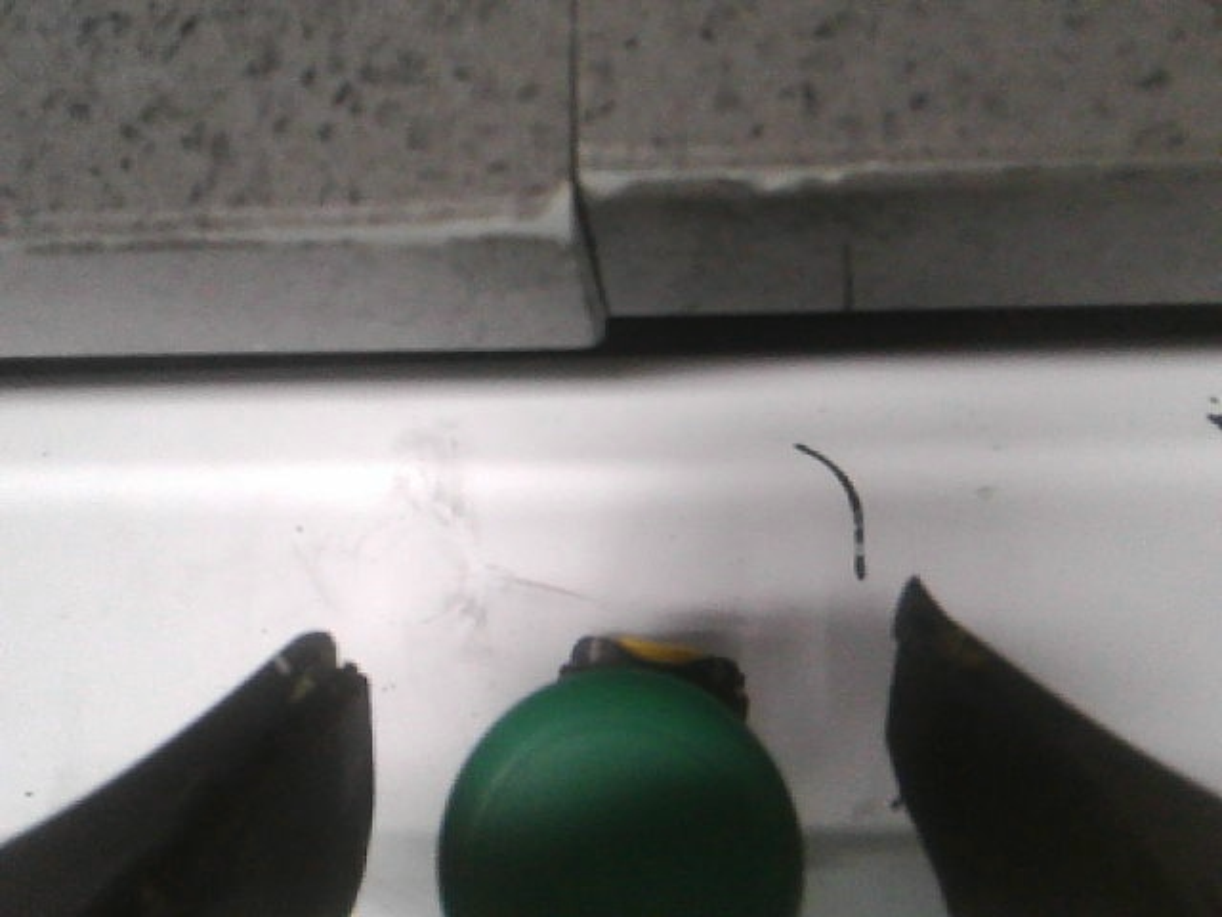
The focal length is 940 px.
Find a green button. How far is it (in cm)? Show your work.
Position in the image: (621, 814)
Edge pixels: (451, 789), (789, 789)
Size in the image = 789 - 451 = 338 px
Actual size ≈ 3.7 cm
Distance = focal length · actual size / size in the image = 940 · 3.7 / 338 = 10.3 cm
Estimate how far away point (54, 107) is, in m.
0.101
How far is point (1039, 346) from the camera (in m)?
0.185
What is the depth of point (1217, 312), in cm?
18.3
